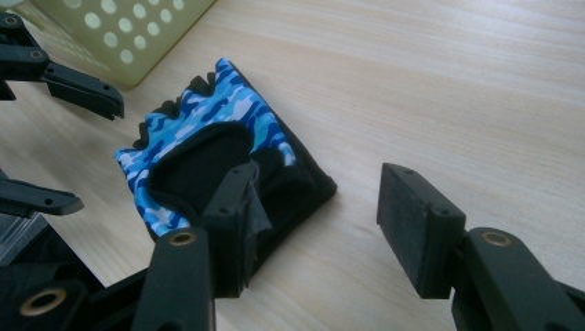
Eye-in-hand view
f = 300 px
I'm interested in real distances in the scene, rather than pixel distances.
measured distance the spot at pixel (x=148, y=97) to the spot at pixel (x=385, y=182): 21cm.
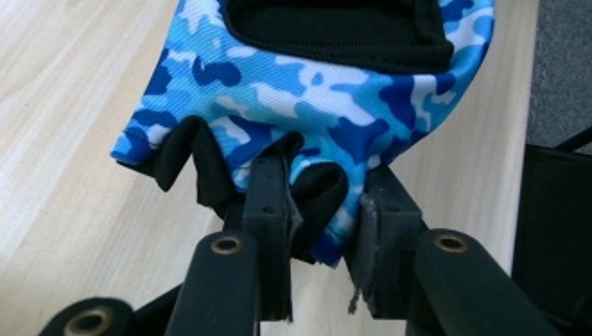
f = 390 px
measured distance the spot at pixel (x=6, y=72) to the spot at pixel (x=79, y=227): 12cm.
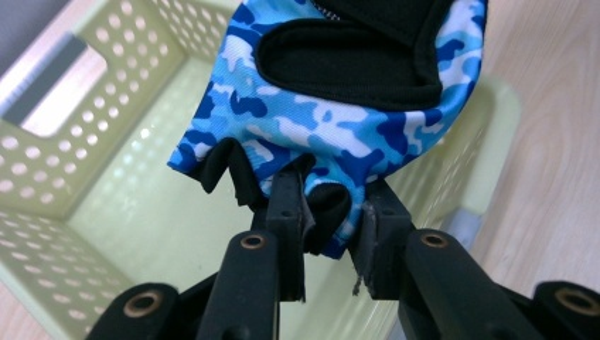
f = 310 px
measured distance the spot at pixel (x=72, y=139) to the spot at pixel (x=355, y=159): 27cm.
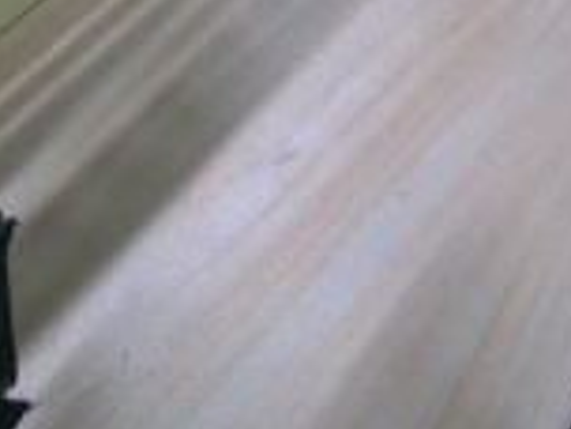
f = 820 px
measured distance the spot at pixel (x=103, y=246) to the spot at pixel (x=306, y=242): 3cm.
